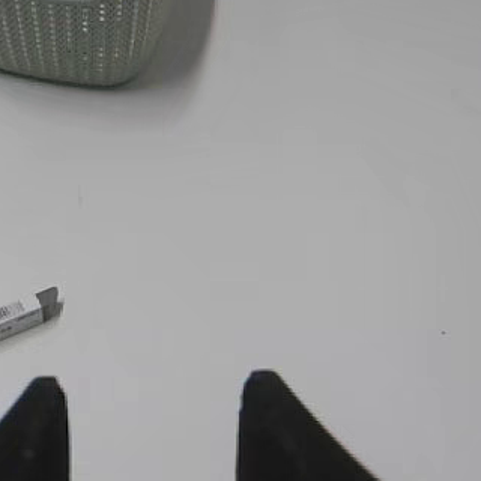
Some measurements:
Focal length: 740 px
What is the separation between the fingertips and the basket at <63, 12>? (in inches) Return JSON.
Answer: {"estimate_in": 15.1}
